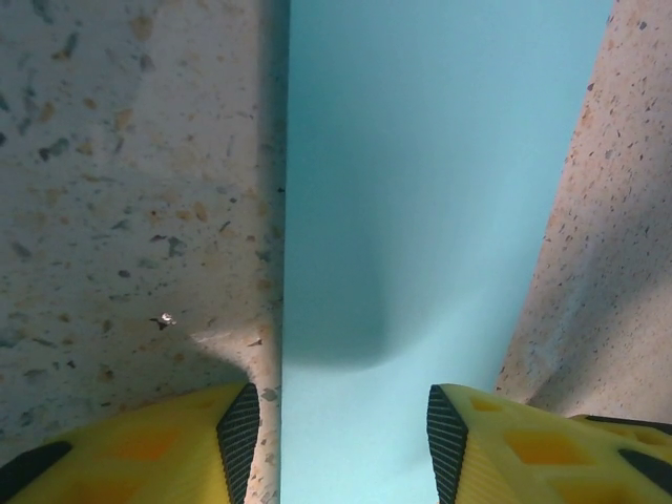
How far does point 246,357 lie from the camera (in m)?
0.09

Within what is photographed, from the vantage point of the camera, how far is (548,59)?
0.10m

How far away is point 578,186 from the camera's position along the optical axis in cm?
13.8

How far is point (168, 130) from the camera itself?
6.3cm

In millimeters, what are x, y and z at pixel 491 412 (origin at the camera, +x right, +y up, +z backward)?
(28, -29, -73)

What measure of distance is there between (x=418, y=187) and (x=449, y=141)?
13mm

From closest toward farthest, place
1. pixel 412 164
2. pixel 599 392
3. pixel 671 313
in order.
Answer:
pixel 412 164 → pixel 599 392 → pixel 671 313

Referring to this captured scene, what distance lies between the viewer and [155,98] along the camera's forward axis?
60 mm

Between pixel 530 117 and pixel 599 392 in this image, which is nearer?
pixel 530 117

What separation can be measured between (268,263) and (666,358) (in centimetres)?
36.3

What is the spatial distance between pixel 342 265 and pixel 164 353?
0.04m

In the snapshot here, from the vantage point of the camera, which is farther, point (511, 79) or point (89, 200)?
point (511, 79)

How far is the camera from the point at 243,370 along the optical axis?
0.293ft

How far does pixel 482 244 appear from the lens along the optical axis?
12.0 cm

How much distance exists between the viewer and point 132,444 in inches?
2.52

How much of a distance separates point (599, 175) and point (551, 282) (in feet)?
0.14

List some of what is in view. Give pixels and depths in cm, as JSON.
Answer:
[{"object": "paper", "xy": [420, 189], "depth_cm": 9.8}]

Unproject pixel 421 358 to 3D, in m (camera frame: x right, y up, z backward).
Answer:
(0.026, -0.033, -0.126)
